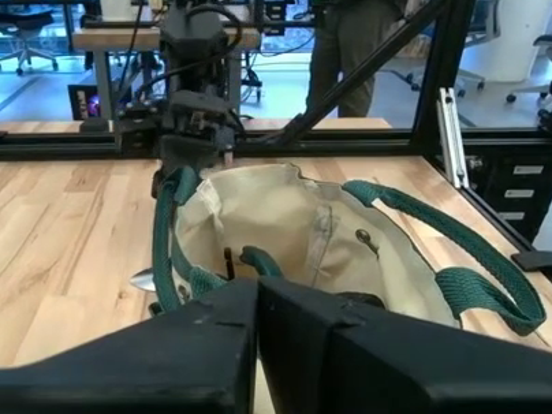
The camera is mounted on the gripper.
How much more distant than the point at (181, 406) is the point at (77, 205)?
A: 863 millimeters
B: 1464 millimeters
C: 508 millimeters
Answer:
C: 508 millimeters
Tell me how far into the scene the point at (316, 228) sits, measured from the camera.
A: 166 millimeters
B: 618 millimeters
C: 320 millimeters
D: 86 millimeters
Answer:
C: 320 millimeters
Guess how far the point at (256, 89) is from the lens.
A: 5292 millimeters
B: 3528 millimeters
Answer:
B: 3528 millimeters
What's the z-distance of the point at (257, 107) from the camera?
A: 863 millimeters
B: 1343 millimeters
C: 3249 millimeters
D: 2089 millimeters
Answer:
C: 3249 millimeters
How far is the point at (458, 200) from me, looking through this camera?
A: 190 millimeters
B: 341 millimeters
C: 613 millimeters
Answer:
C: 613 millimeters
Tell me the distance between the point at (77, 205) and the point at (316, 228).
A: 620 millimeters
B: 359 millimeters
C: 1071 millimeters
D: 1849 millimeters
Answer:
B: 359 millimeters
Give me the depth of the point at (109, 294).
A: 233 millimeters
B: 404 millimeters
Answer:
B: 404 millimeters
